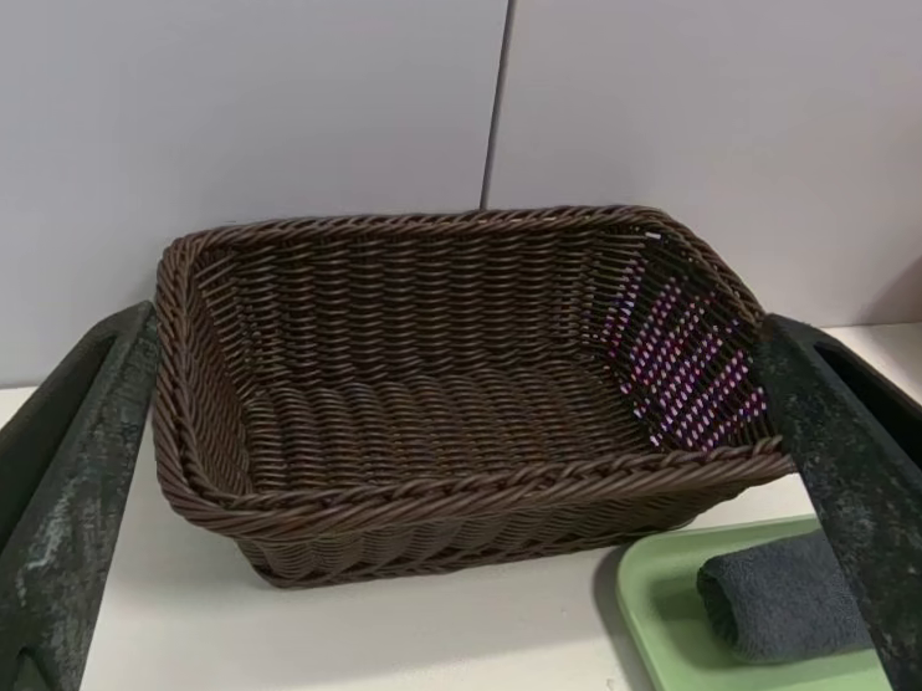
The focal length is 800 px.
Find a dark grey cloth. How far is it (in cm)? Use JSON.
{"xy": [773, 589], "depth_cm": 34.2}
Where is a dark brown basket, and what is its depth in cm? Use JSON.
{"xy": [459, 393], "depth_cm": 48.0}
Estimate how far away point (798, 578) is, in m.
0.345
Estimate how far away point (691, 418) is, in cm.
43.4
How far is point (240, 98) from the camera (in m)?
0.393
